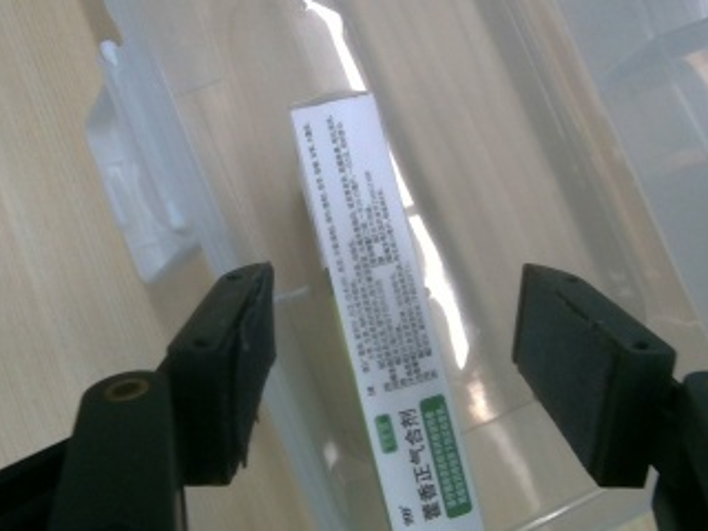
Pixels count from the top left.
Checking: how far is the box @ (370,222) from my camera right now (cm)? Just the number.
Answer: 14.8
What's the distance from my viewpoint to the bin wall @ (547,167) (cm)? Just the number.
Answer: 25.5
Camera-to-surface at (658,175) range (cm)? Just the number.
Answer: 25.9
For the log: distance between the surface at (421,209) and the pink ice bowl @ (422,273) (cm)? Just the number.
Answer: not in the image
